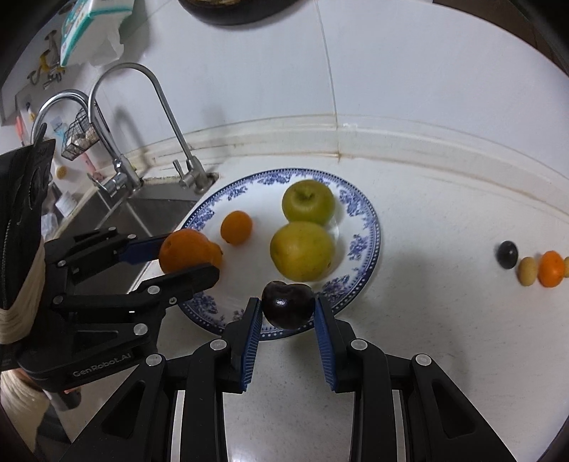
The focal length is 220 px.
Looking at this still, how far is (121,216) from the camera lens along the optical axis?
0.400m

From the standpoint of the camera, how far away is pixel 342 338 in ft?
0.263

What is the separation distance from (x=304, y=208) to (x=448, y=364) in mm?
176

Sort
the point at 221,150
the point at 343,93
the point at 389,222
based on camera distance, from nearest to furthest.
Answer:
1. the point at 389,222
2. the point at 343,93
3. the point at 221,150

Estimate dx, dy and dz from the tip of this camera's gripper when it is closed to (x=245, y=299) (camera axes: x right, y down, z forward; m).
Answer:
(-0.037, 0.010, 0.052)

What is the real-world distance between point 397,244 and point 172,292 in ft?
0.622

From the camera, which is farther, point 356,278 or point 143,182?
point 143,182

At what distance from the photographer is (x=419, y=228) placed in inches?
7.76

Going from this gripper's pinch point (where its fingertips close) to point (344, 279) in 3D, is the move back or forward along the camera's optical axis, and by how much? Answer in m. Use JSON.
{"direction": "forward", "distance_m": 0.039}

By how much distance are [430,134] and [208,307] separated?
0.345 m

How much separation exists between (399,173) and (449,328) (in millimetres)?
209

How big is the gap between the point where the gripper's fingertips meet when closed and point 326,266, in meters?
0.049

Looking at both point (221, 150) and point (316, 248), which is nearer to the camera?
point (316, 248)

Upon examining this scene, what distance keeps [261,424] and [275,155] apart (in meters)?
0.365

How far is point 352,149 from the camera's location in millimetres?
294

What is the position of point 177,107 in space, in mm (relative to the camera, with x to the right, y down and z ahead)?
(-223, -280, 342)

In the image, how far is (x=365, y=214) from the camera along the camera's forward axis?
0.207 m

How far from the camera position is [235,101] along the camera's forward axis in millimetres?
305

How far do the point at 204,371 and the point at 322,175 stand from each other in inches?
9.82

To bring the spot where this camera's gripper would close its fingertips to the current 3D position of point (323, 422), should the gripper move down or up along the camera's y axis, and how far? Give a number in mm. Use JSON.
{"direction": "down", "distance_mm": 84}

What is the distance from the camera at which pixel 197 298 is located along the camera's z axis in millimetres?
184

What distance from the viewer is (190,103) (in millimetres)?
328

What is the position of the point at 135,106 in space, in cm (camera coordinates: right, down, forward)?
(-37.3, -33.9, 36.1)

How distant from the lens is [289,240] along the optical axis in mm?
160

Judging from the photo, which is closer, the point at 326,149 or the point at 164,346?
the point at 164,346

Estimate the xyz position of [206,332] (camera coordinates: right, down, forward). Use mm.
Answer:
(-70, 76, 170)

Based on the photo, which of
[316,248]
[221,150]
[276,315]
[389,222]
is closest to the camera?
[276,315]
